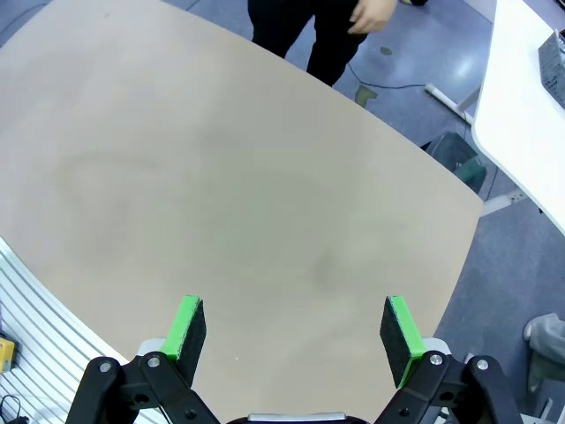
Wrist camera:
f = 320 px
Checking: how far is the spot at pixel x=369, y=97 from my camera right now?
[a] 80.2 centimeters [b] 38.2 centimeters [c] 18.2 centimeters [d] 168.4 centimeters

[d]

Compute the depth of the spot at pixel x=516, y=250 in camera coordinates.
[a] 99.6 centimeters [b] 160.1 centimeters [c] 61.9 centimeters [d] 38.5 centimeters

[b]

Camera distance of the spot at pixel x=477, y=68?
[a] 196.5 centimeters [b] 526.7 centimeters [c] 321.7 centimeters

[a]

